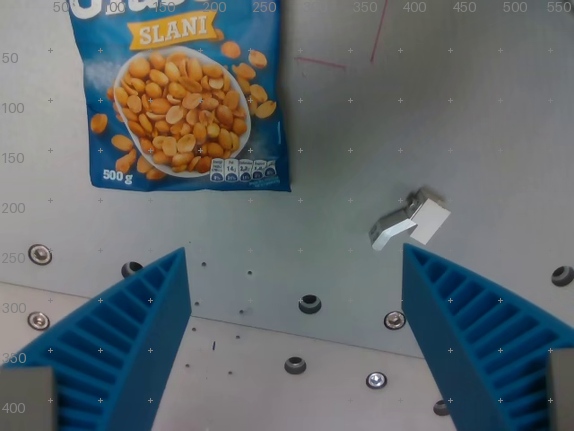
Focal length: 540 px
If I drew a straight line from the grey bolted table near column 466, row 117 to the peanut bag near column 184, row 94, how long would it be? 19.3 centimetres
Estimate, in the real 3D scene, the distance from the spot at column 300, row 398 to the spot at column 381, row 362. 7.9 centimetres
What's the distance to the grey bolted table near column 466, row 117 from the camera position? 37.8 centimetres
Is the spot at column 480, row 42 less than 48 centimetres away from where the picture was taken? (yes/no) yes
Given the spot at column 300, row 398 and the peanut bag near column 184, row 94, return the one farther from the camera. the spot at column 300, row 398
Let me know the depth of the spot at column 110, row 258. 42.8 centimetres
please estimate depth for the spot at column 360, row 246 42.1 centimetres
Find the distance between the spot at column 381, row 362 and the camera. 46.3 centimetres
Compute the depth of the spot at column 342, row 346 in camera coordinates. 45.8 centimetres
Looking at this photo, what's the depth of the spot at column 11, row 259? 43.1 centimetres
